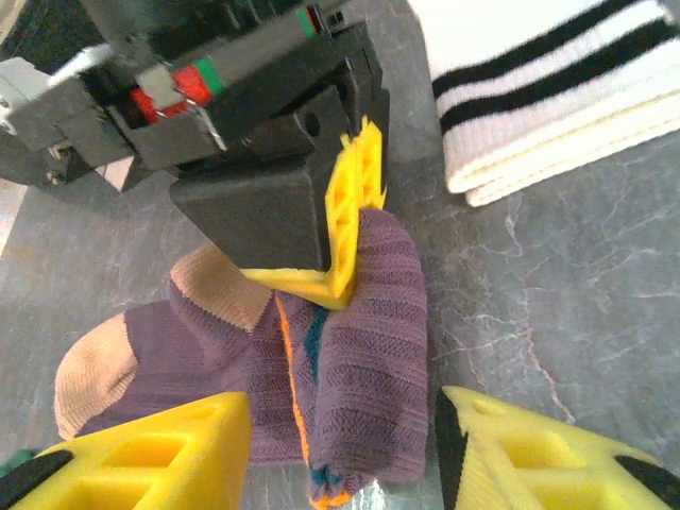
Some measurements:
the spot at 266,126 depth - 10 cm
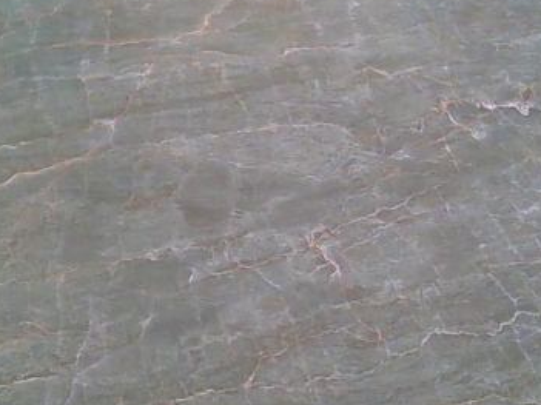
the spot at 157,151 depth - 25 cm
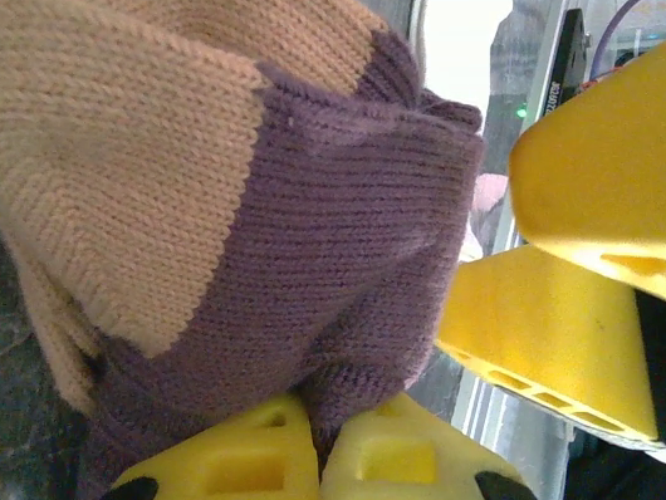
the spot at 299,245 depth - 6 cm
